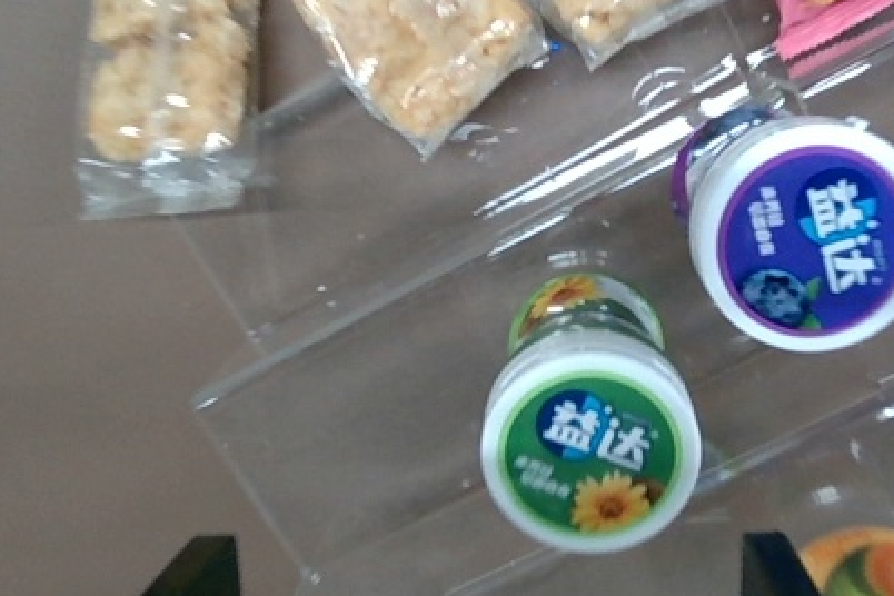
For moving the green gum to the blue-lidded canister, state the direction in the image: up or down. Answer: up
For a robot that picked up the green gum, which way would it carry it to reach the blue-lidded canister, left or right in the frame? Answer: right
